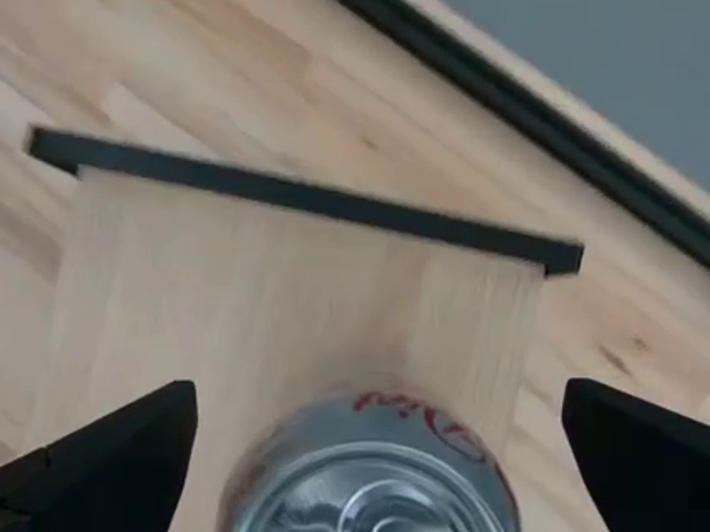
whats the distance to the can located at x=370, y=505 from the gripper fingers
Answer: 2.1 cm.
